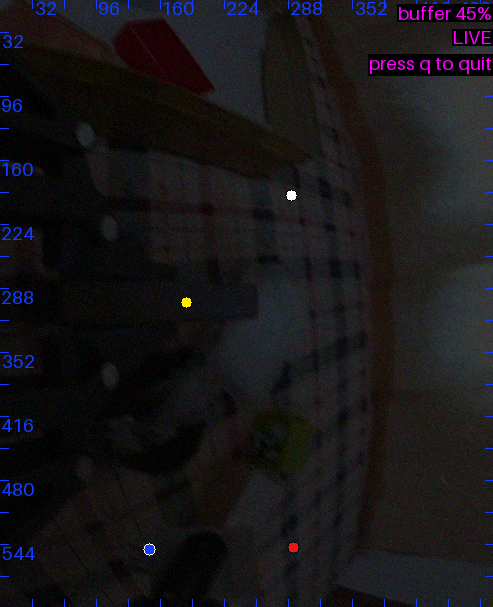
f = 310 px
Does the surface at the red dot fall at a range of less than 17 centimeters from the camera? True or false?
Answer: false
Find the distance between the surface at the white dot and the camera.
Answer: about 25.0 centimeters
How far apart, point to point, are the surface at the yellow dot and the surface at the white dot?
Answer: about 17.3 centimeters
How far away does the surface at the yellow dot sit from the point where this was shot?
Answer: about 11.7 centimeters
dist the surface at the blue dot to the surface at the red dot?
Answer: about 23.6 centimeters
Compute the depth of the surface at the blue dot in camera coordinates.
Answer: about 9.9 centimeters
